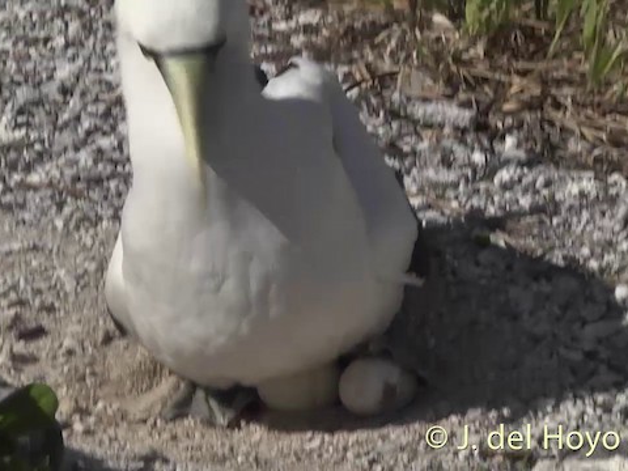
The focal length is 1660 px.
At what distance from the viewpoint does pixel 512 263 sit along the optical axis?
12.9 feet

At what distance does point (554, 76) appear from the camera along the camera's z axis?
4556 mm

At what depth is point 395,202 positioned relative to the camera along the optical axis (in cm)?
342

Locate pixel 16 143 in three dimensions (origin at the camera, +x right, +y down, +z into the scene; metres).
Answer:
(-0.80, -0.25, 4.46)

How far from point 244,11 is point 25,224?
139 cm

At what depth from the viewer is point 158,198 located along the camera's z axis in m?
3.03

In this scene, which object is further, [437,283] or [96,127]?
[96,127]

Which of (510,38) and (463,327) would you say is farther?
(510,38)

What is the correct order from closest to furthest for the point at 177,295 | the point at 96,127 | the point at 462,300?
1. the point at 177,295
2. the point at 462,300
3. the point at 96,127

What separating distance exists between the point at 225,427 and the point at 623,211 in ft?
4.07

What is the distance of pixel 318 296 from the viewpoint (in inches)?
124

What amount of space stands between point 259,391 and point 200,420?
0.14m

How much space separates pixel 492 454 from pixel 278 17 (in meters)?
2.12

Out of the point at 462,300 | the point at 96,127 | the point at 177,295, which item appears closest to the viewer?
the point at 177,295

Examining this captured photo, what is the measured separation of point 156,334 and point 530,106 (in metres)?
1.60

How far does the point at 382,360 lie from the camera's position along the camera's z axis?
341 centimetres

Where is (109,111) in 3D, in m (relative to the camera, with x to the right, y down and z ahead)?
(-0.57, -0.34, 4.60)

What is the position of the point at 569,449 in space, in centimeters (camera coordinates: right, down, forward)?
(50, 42, 325)

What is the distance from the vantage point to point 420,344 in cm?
359

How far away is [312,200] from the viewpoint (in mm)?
3094

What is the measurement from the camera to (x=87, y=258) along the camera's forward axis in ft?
13.0

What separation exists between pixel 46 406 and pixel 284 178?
74 centimetres

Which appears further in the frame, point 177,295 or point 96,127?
point 96,127
